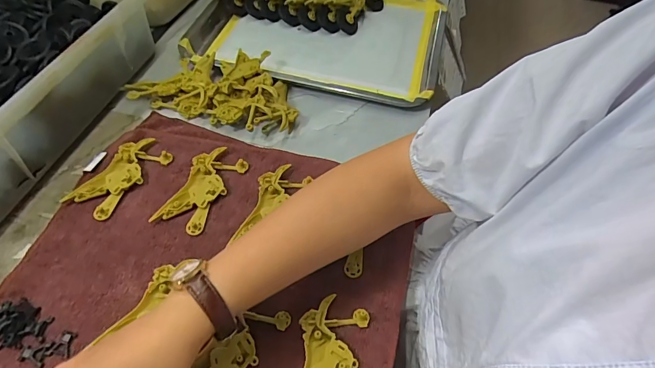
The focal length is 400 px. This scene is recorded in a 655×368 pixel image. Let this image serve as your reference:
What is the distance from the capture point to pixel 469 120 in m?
0.274

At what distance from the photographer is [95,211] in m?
0.388

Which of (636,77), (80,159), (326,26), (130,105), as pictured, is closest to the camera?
(636,77)

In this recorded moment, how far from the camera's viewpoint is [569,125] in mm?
223

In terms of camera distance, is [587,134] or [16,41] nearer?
[587,134]

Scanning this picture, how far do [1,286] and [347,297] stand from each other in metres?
0.301

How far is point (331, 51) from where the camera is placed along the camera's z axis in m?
0.562

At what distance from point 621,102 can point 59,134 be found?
48.6 centimetres

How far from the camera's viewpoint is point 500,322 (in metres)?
0.239

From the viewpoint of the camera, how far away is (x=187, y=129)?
467 millimetres

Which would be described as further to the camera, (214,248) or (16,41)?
(16,41)

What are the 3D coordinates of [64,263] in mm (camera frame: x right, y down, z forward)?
(-240, 72, 363)

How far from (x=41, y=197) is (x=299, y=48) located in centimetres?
36.6

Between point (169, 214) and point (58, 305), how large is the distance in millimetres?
116

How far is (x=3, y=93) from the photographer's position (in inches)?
16.10

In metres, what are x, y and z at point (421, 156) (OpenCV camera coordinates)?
(0.069, -0.021, 0.297)

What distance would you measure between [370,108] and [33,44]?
0.391 meters

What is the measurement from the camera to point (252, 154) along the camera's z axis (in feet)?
1.469

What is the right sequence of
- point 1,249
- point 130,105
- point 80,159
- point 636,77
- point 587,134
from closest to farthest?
point 636,77, point 587,134, point 1,249, point 80,159, point 130,105

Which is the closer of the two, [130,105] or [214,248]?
[214,248]

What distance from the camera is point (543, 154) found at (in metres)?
0.237

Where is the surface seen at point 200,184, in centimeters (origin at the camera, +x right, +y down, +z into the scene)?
(-13.1, 0.0, 41.2)

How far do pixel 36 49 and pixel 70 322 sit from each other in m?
0.301
